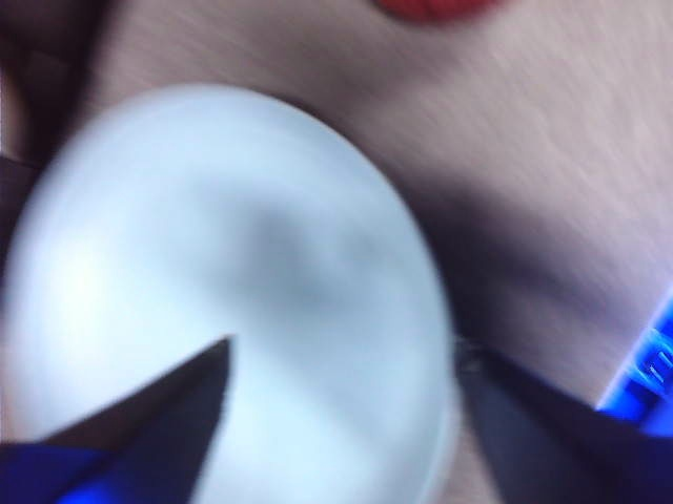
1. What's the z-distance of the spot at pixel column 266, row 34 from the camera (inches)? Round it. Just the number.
8
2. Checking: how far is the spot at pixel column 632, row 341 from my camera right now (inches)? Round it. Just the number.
6
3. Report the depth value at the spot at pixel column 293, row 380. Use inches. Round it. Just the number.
8
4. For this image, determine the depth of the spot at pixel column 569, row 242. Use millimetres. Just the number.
168
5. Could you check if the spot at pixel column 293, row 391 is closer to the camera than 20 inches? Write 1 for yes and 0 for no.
1
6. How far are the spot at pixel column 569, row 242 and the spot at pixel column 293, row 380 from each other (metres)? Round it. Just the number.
0.12
